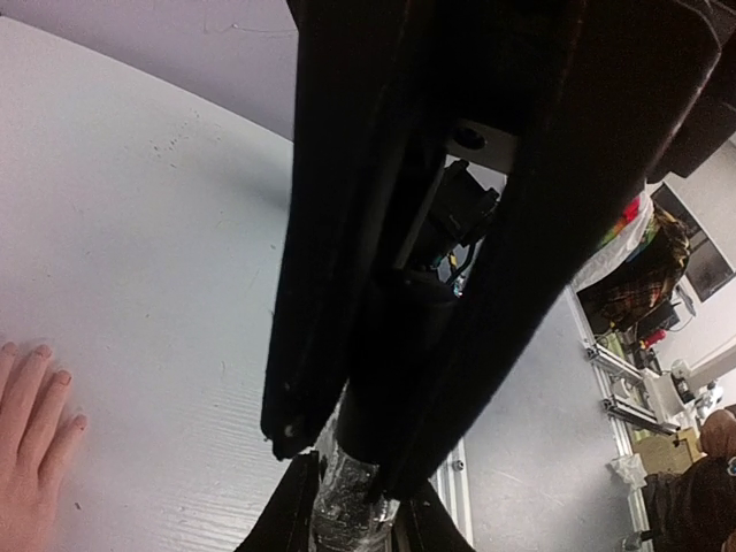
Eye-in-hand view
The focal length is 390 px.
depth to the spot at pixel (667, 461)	141.8 cm
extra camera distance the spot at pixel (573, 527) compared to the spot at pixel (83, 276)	11.1 cm
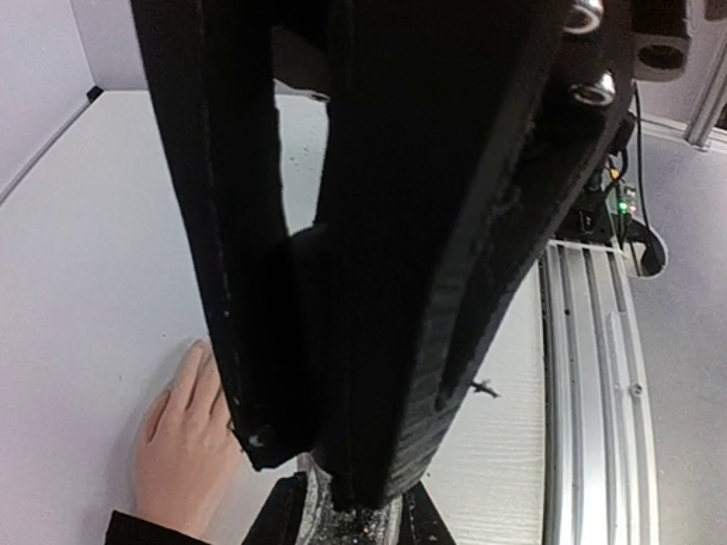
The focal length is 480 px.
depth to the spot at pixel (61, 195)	54.8 cm
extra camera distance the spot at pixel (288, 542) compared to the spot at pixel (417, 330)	2.3 cm
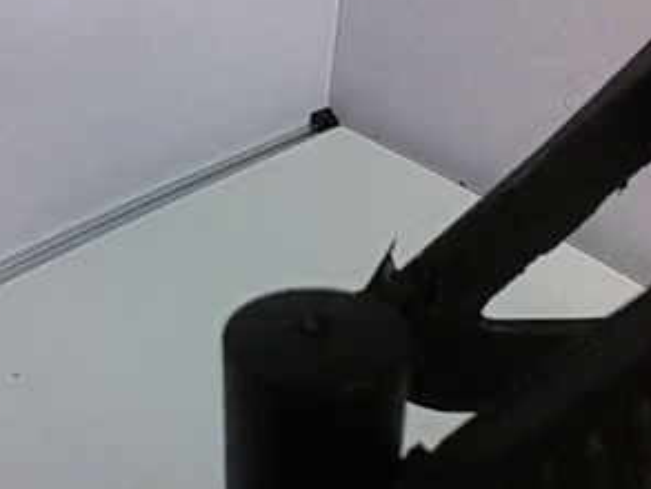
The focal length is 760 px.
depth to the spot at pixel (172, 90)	69.8 cm
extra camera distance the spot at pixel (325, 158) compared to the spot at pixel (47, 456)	33.9 cm
